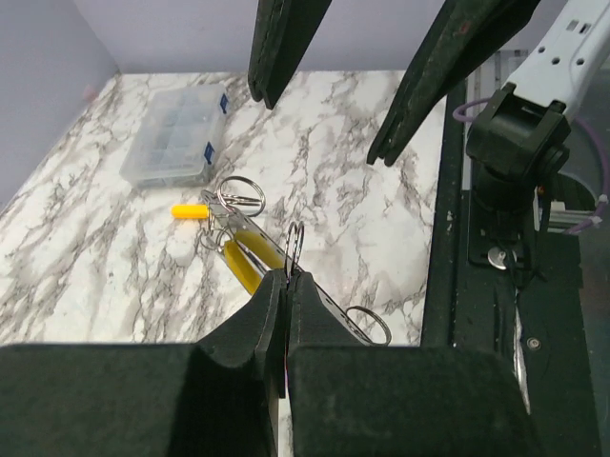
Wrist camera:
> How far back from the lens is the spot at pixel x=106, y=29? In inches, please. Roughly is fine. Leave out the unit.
30
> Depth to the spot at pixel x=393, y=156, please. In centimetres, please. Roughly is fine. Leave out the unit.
11
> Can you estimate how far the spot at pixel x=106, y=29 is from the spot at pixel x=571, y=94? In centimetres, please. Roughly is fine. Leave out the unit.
85
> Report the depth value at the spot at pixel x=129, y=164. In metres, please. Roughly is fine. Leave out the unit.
0.58
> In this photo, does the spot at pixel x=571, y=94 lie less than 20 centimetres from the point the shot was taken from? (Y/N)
N
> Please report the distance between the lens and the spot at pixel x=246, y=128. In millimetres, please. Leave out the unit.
637
